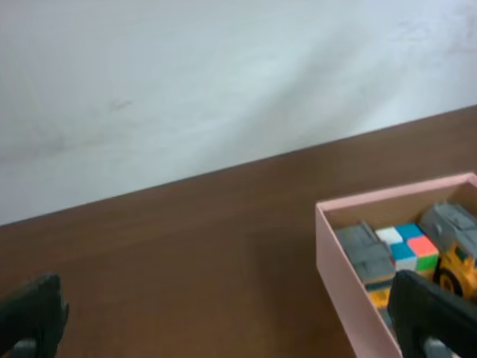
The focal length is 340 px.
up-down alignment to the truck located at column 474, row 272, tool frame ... 172 millimeters down.
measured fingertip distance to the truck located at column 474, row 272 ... 356 millimeters.
